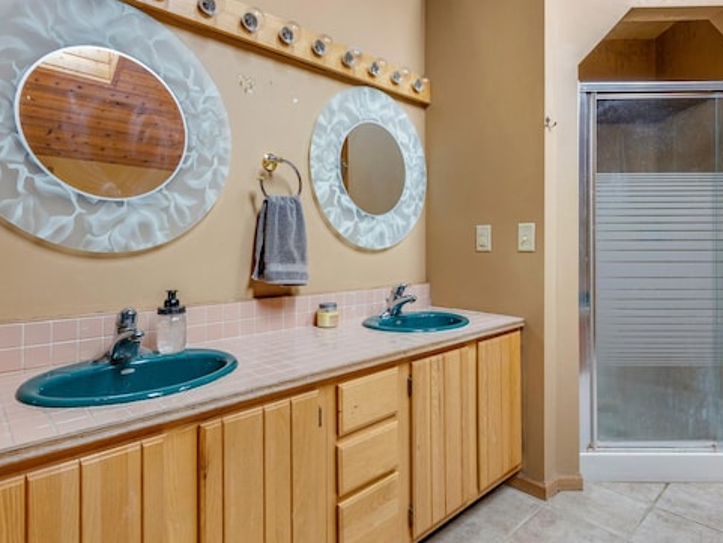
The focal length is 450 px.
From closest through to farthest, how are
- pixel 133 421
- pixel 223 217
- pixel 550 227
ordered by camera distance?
1. pixel 133 421
2. pixel 223 217
3. pixel 550 227

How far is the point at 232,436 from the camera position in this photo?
1021 millimetres

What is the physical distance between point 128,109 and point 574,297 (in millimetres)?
1890

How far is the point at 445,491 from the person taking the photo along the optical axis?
1.61 metres

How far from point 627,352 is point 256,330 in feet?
5.72

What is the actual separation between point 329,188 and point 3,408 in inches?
52.2

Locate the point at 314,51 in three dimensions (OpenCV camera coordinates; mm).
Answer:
(-185, -880, 1805)

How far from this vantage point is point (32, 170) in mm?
1225

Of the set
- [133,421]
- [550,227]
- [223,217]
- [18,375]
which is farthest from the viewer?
[550,227]

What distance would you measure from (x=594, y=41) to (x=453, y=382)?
1.63 meters

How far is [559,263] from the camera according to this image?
1996 mm

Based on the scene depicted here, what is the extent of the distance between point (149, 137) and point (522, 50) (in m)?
1.58

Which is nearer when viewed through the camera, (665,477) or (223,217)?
(223,217)

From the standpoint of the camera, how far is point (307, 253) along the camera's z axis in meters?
1.74

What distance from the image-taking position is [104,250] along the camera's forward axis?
1.34m

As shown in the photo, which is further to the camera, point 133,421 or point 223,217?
point 223,217

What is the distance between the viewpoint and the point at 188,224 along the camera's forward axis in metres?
1.50

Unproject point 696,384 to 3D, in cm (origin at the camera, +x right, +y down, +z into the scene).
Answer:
(163, 55, 213)

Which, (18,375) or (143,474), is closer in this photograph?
(143,474)

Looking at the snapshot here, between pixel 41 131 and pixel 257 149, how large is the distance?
663 mm

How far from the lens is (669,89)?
208cm

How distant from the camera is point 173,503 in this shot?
3.09 ft

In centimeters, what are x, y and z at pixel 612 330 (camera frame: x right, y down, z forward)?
(121, 28, 212)
